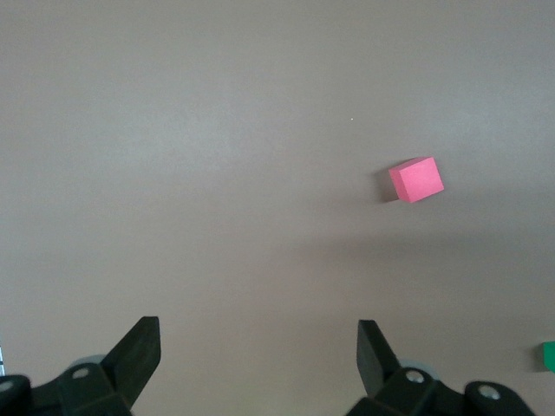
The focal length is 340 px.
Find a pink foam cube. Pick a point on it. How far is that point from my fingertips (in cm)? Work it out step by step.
Where the fingertips would meet: pixel (259, 338), depth ~ 16.4 cm
Pink foam cube: pixel (417, 179), depth ~ 55.6 cm
Forward = object depth - fingertip depth = 55.6 - 16.4 = 39.2 cm
Right of the fingertips ~ 23.8 cm
Down from the fingertips ~ -11.5 cm
Distance = sqrt(forward**2 + right**2 + down**2) = sqrt(39.2**2 + 23.8**2 + (-11.5)**2) = 47.3 cm
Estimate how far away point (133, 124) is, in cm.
61.4
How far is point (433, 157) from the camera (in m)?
0.61
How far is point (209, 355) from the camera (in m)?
0.68
